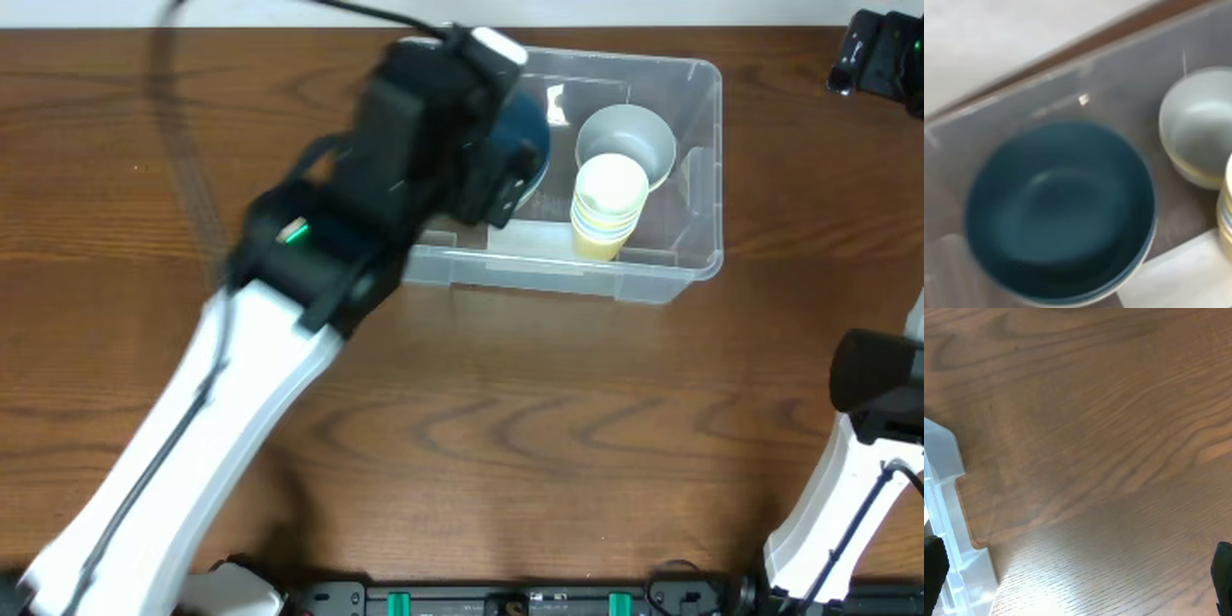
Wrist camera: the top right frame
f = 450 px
the white rectangular label at (1190, 290) depth from viewpoint ... 0.42 metres
estimated depth of the dark blue bowl at (1060, 211) ... 0.43 metres
estimated width of the dark blue bowl at (1060, 211) ... 0.16 metres
the pale grey-blue bowl at (1217, 120) distance to camera ... 0.47 metres
